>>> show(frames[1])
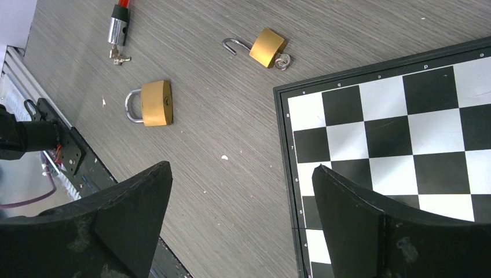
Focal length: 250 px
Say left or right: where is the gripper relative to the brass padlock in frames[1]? Right.
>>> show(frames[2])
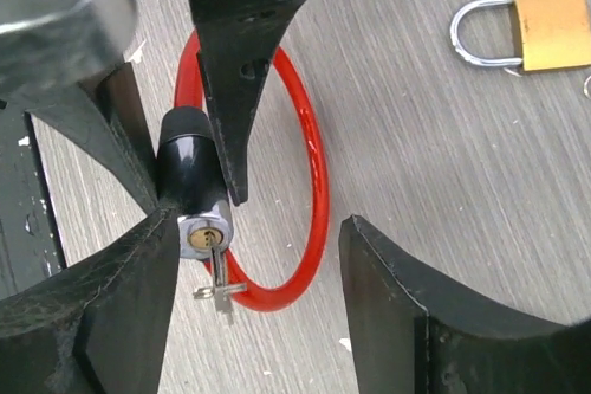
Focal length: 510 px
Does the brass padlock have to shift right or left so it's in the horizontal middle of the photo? Left.
